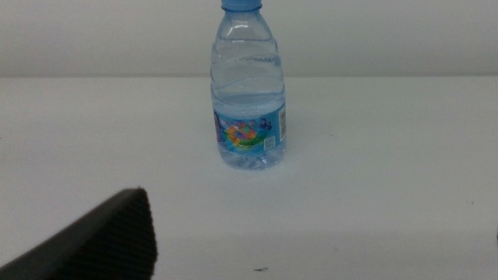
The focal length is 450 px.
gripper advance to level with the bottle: 248mm
